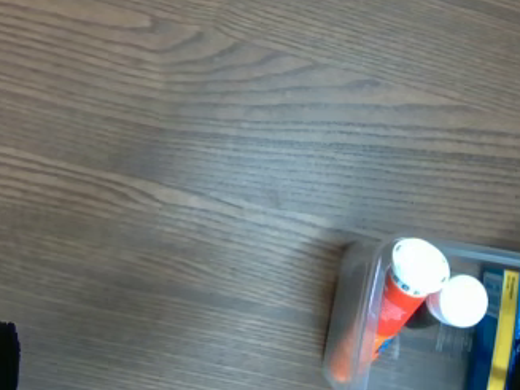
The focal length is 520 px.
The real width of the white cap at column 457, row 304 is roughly 3cm.
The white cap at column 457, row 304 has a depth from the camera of 29cm.
